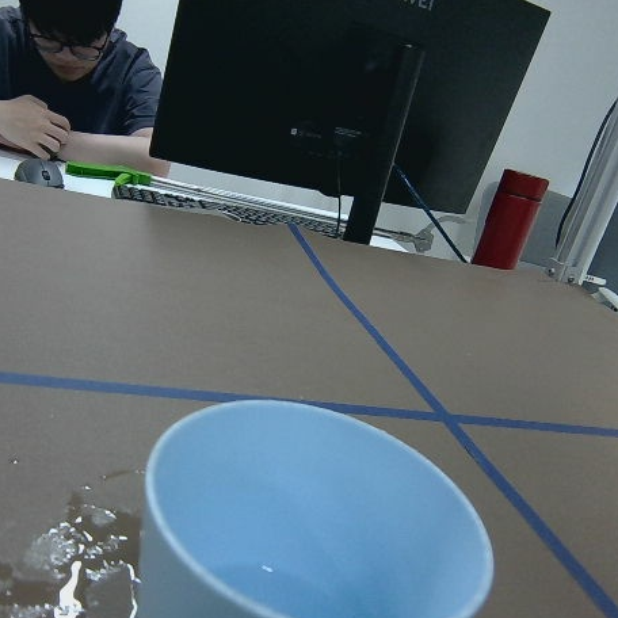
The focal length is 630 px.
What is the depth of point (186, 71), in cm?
73.7
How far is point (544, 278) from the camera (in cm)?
82.1
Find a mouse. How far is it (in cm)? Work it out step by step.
Location: (39, 172)
Edges: (17, 167), (61, 175)
Size in pixels = sqrt((61 - 17)^2 + (175 - 167)^2) = 45 px
True size: about 7.2 cm
Distance from the camera = focal length * true size / size in pixels = 630 * 7.2 / 45 = 100.8 cm
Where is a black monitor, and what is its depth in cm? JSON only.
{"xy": [311, 92], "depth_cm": 80.0}
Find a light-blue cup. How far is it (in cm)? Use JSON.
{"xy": [301, 531], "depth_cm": 17.7}
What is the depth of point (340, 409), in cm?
36.0
